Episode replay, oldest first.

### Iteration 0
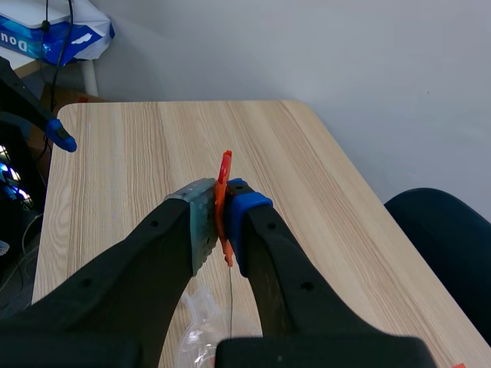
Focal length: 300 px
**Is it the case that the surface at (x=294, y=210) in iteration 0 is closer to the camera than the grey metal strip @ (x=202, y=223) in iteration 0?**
No


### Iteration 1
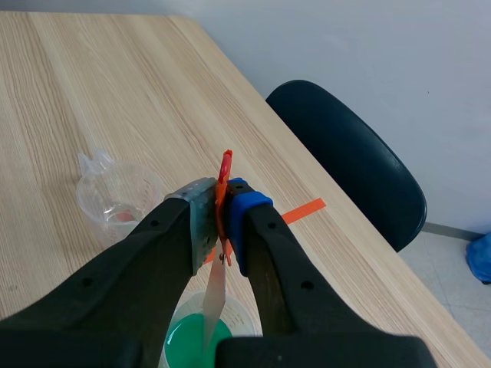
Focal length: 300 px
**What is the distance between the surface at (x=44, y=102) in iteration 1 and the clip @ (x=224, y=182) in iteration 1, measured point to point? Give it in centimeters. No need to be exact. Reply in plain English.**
approx 52 centimeters


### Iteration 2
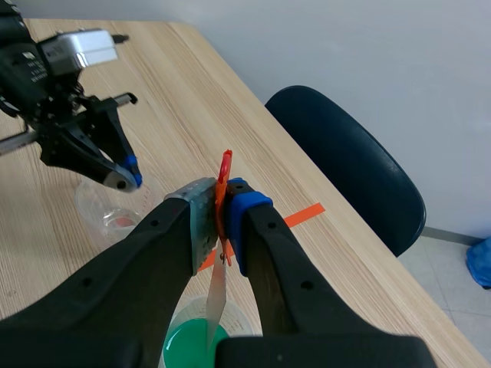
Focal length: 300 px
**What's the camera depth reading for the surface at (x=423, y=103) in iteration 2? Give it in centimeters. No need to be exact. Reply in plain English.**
Its depth is about 101 centimeters.

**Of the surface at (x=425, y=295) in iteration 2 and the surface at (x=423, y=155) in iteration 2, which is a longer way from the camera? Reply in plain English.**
My answer is the surface at (x=423, y=155) in iteration 2.

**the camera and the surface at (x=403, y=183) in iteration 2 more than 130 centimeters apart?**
No

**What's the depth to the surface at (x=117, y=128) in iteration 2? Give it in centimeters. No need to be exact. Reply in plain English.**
Maybe 31 centimeters.

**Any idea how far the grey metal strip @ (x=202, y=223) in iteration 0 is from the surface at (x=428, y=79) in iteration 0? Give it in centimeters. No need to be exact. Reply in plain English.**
My estimate is 75 centimeters.

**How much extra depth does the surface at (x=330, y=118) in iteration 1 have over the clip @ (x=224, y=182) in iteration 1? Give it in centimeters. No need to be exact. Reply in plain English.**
Around 52 centimeters deeper.

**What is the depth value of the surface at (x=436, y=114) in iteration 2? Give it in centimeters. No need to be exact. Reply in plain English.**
About 104 centimeters from the camera.

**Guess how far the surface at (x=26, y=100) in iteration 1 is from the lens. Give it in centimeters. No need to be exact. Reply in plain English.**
The surface at (x=26, y=100) in iteration 1 sits about 49 centimeters away.

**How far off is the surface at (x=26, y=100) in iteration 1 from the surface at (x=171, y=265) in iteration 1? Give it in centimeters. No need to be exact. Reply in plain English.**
55 centimeters

